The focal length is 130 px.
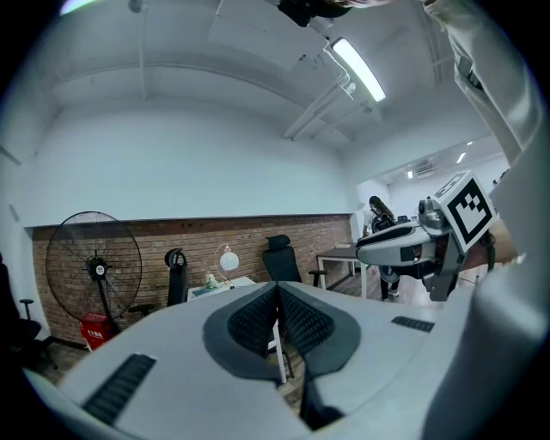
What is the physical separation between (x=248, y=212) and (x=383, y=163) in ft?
9.960

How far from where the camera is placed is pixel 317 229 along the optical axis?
2.213 metres

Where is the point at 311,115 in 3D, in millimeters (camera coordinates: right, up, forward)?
(536, 1626, 1664)

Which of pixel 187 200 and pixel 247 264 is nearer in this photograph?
pixel 187 200

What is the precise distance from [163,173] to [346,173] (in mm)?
3551

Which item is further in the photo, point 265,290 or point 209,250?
point 209,250

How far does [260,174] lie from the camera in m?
1.607

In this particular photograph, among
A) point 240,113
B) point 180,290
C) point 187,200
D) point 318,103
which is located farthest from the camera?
point 240,113

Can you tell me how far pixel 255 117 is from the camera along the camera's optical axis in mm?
1724

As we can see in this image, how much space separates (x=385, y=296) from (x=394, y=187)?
4454 millimetres

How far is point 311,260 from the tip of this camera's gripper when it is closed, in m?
2.078

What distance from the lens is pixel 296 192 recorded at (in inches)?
74.75

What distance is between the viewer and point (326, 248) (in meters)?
2.279

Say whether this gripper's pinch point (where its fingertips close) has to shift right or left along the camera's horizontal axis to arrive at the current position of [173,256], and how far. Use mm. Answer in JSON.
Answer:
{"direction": "left", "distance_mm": 740}

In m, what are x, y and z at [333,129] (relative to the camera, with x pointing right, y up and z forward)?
(1.194, 1.905, 2.274)

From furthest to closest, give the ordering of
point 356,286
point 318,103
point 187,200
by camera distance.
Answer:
point 356,286 → point 318,103 → point 187,200

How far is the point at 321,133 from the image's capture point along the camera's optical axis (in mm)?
2395

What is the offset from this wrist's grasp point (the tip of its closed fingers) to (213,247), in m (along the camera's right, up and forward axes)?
(-0.686, -0.241, 1.173)

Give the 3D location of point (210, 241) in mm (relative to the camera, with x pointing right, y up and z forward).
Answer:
(-704, -229, 1279)

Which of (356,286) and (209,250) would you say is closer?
(209,250)

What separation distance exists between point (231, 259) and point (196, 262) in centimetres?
61.4

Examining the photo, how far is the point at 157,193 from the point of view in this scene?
0.945m

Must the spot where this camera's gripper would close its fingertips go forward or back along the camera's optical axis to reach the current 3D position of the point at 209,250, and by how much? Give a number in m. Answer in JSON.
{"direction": "forward", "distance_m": 1.141}

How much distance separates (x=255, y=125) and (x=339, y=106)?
154.2cm

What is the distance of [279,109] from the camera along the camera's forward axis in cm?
174.0

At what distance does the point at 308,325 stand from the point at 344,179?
3.438m

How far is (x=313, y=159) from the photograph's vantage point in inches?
91.07
